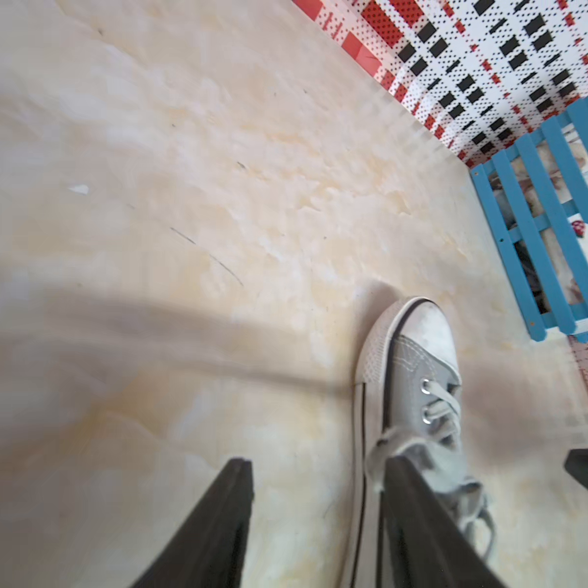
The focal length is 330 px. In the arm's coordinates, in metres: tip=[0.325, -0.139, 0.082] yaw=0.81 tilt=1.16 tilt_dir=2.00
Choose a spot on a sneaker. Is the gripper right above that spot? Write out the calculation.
Sneaker: at (406, 403)
Going straight down, the gripper lands at: (208, 487)
Gap right in the image ≈ 0.101 m
Gap up in the image ≈ 0.043 m
Image right, in the arm's axes = (cos(yaw), sin(yaw)) = (cos(0.81), sin(0.81)) = (0.689, 0.724)
Image up, in the arm's axes = (-sin(yaw), cos(yaw)) = (-0.724, 0.689)
Move = gap right · image right + gap up · image up = 0.101 · (0.689, 0.724) + 0.043 · (-0.724, 0.689) = (0.038, 0.103) m
Goal = tip + move = (0.325, -0.139) + (0.038, 0.103) = (0.363, -0.036) m
Distance to move = √(0.038² + 0.103²) = 0.110 m
Lined up (within 0.02 m)? 0.110 ≥ 0.02, so no
